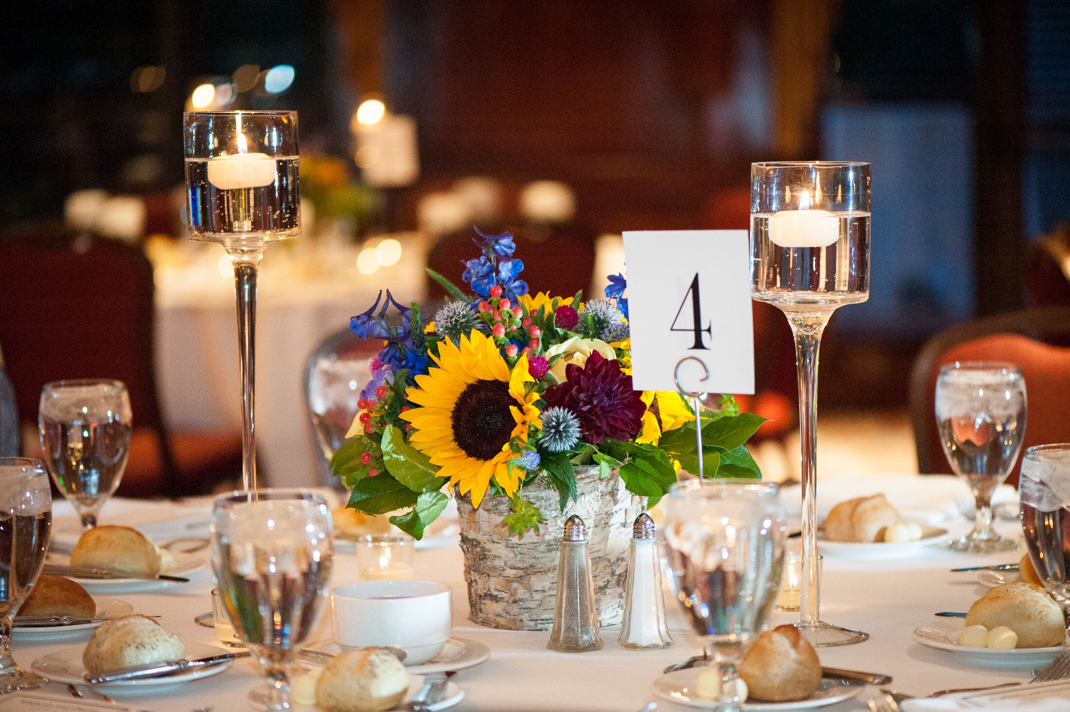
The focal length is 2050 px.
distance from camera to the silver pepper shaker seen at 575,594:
1.6 m.
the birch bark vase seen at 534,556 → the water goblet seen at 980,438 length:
0.5 m.
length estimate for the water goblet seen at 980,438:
0.2 m.
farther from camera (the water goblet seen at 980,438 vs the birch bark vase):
The water goblet.
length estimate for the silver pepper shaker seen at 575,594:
0.1 m.
